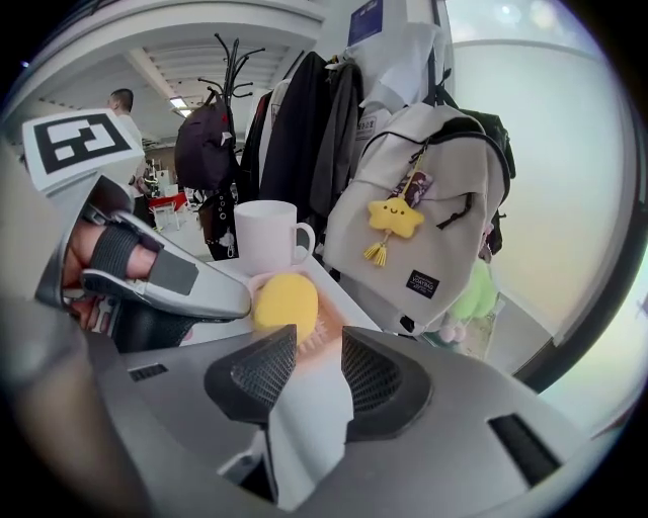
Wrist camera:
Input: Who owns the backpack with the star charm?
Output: Can't tell from the photo.
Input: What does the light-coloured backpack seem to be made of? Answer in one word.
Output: Fabric
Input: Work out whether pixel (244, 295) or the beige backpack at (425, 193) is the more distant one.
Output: The beige backpack at (425, 193)
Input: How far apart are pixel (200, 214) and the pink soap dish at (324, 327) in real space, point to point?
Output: Approx. 996 millimeters
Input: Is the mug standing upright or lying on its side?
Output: The mug is standing upright.
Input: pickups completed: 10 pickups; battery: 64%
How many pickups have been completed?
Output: 10 pickups have been completed.
